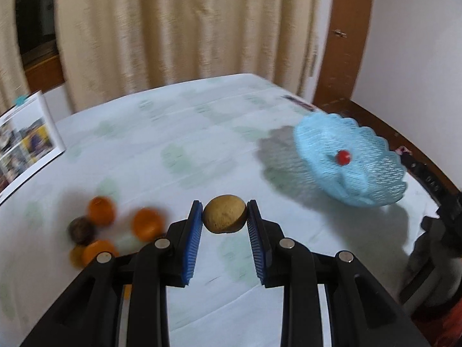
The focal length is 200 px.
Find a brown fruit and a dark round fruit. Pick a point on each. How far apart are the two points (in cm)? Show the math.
Brown fruit: at (225, 213), depth: about 11.1 cm
Dark round fruit: at (81, 229), depth: about 18.1 cm
Gap in the image plane: about 18.4 cm
Depth gap = 18.1 - 11.1 = 7.0 cm
Total distance = sqrt(gap in the image plane^2 + depth gap^2) = sqrt(18.4^2 + 7.0^2) = 19.7 cm
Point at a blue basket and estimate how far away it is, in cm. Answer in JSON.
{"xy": [371, 180], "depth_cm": 27.7}
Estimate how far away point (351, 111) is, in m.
2.189
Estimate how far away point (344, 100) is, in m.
2.035
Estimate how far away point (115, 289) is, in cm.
5.4
